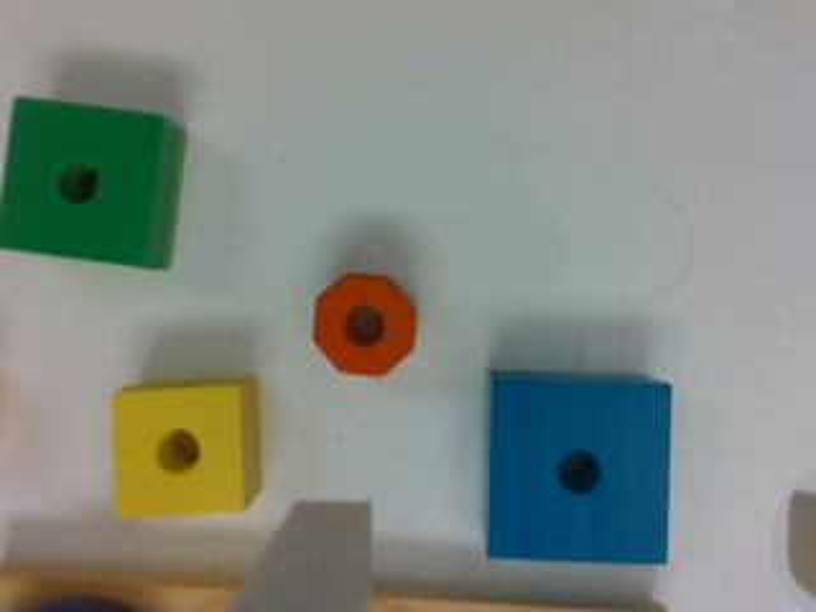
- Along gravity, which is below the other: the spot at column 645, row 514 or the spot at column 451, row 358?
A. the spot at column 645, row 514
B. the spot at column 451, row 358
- B.
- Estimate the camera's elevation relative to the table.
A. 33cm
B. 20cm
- A.
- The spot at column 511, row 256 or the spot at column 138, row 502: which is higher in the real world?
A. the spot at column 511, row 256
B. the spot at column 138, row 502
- B.
